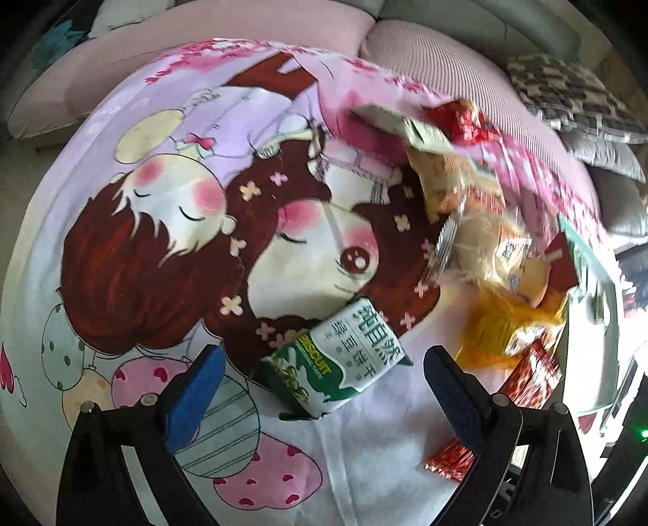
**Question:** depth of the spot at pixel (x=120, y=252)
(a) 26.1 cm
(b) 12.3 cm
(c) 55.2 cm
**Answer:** (b) 12.3 cm

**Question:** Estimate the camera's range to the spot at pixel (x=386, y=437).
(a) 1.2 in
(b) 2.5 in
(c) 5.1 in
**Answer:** (c) 5.1 in

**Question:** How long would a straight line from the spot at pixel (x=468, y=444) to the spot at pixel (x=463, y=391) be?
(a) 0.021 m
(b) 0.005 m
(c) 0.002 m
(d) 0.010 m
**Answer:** (a) 0.021 m

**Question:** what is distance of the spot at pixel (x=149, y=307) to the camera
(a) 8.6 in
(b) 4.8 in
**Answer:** (b) 4.8 in

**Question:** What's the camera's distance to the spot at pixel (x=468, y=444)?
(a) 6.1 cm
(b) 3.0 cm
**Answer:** (a) 6.1 cm

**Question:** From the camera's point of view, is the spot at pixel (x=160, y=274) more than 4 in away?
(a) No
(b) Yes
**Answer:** (b) Yes

